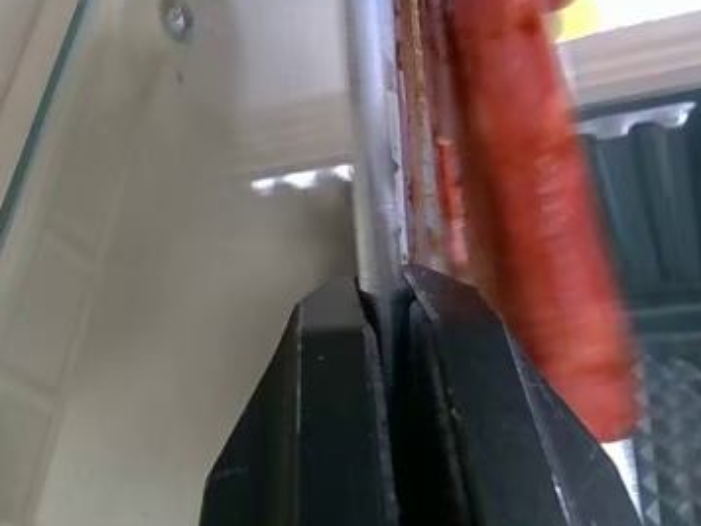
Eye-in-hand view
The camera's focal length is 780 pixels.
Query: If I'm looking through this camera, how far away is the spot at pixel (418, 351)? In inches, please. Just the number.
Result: 3.1
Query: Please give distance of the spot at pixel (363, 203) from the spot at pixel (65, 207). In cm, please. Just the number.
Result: 12.0
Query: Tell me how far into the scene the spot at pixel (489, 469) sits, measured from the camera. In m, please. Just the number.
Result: 0.062
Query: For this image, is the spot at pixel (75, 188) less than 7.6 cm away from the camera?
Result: No
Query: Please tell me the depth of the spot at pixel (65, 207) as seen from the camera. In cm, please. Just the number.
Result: 18.5
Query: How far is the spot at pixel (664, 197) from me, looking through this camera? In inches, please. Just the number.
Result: 11.4
